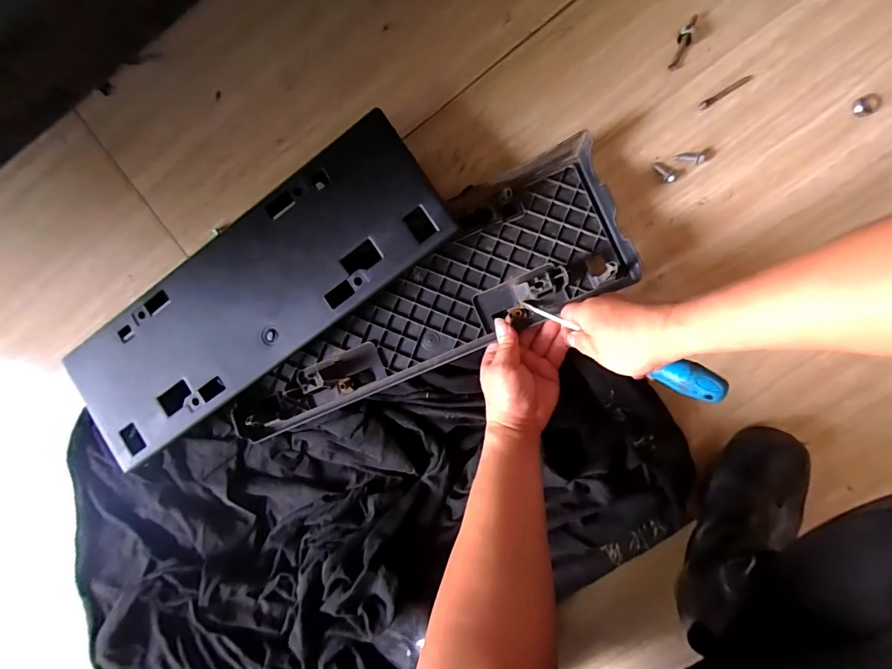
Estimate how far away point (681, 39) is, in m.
0.428
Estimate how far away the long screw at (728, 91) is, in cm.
43.5
